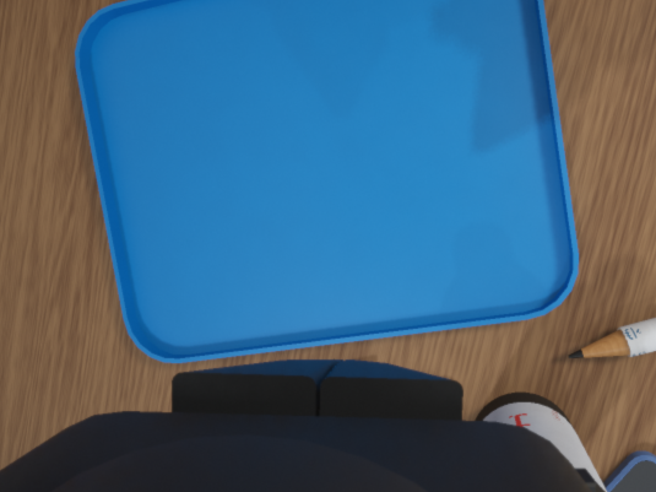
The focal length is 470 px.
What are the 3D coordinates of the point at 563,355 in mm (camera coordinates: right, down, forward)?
(131, 61, 245)

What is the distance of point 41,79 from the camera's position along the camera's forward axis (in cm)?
32.4

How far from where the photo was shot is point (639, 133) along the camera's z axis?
227 mm

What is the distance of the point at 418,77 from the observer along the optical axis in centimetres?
25.5

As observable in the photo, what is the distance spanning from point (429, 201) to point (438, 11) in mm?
102

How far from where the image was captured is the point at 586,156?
9.27 inches

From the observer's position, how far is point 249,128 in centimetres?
28.5

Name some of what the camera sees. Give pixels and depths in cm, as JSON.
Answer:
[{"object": "tray", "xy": [329, 153], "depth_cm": 27.2}]

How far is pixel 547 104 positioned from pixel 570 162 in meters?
0.033

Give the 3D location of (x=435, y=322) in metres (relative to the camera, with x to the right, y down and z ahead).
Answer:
(0.062, 0.043, 0.261)

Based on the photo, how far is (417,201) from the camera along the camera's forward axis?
0.260 m

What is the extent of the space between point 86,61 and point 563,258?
0.984 feet

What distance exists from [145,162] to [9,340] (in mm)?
153

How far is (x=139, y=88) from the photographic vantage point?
302 mm

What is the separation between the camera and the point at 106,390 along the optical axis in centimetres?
32.7
